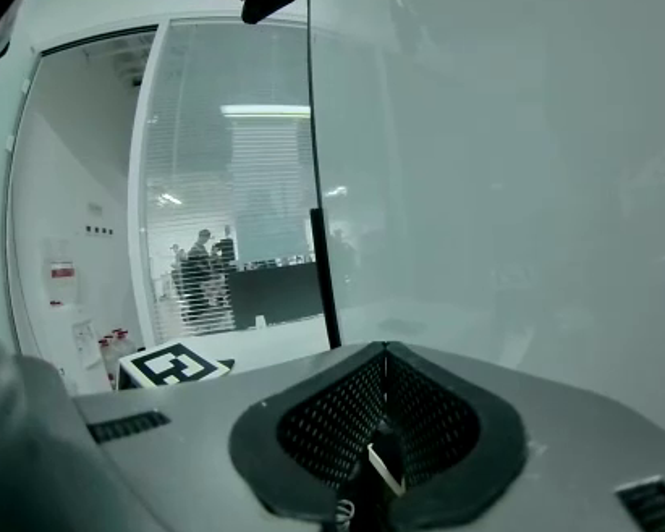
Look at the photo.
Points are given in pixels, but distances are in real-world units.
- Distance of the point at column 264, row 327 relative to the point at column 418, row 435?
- About 101.2 cm
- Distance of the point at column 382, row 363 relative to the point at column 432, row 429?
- About 3.5 cm
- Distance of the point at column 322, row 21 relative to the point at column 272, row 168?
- About 79.6 cm
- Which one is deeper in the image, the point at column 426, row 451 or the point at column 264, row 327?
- The point at column 264, row 327
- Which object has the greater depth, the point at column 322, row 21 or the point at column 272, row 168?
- The point at column 272, row 168
